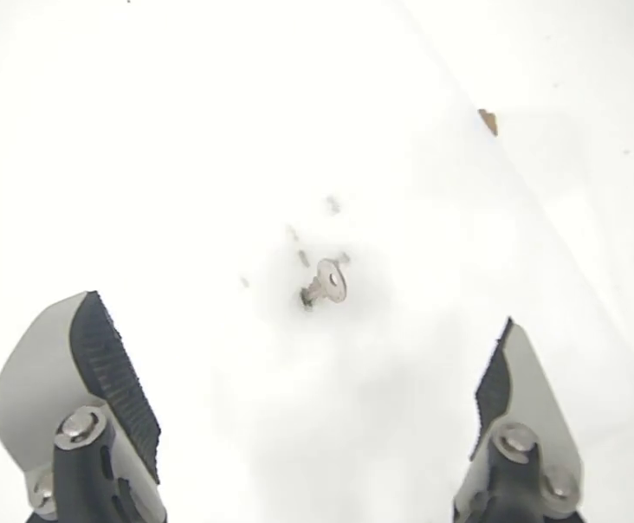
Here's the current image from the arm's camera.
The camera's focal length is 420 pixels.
I'd like the distance from the camera to the small silver key at x=328, y=285. Tell me briefly.
Answer:
About 19.6 cm.
Estimate the real-world distance between the spot at pixel x=377, y=267 and the small silver key at x=328, y=285. Answer in a sentence.
Answer:
That's roughly 2.4 cm.
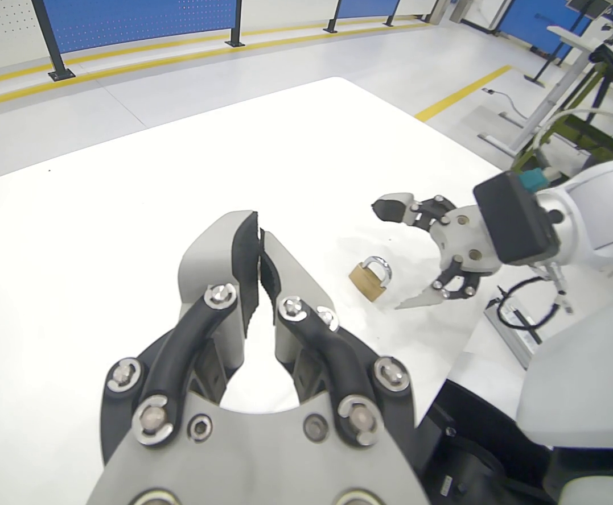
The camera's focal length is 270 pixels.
I'd like the distance from the camera to the white table at x=93, y=218. Tell me briefly.
Answer:
About 32.6 cm.
Estimate the real-world distance between the spot at pixel x=61, y=34 and the white table at x=93, y=218. Answer in a sentence.
Answer:
That's roughly 199.0 cm.
